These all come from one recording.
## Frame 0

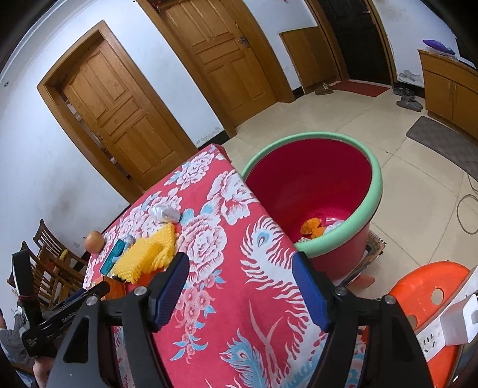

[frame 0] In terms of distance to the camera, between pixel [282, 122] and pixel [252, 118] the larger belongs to pixel [252, 118].
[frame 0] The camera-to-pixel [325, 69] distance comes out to 1.73 m.
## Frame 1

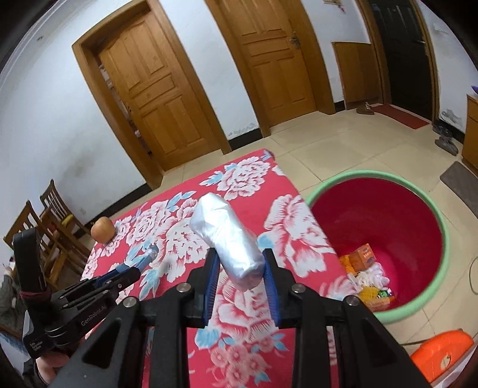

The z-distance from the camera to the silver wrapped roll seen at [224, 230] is 0.12 m.
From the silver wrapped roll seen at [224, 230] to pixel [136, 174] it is 2.00 m.
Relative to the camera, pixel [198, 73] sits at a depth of 1.29 m.
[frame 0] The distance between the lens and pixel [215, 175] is 0.35 m.
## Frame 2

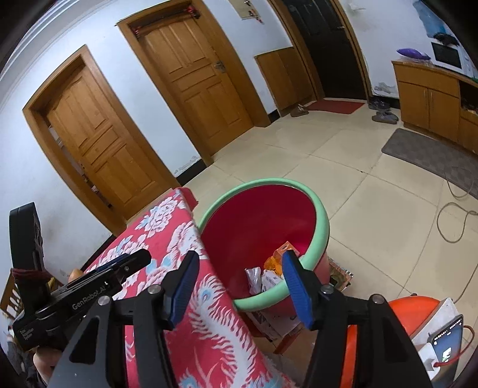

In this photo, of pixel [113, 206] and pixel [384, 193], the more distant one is pixel [113, 206].
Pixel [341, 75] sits 1.63 m from the camera.
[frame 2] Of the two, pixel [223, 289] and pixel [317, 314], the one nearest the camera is pixel [317, 314].
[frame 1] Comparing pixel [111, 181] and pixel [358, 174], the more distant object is pixel [111, 181].
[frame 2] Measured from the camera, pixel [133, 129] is 1.44 m away.
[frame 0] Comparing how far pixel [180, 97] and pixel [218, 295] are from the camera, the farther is pixel [180, 97].
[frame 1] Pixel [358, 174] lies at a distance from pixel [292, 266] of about 0.20 m.
